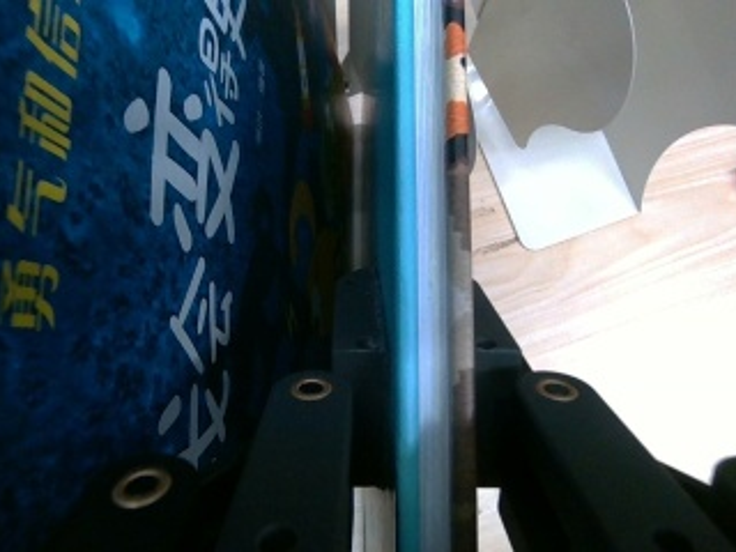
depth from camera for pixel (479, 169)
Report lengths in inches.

Roughly 13.3 in

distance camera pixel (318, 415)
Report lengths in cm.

Roughly 6.8 cm

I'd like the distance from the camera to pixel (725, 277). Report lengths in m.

Roughly 0.334 m

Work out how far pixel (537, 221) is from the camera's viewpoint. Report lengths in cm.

Roughly 33.3 cm

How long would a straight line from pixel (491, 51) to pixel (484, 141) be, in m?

Roughly 0.057 m

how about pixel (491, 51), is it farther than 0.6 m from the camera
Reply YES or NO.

NO

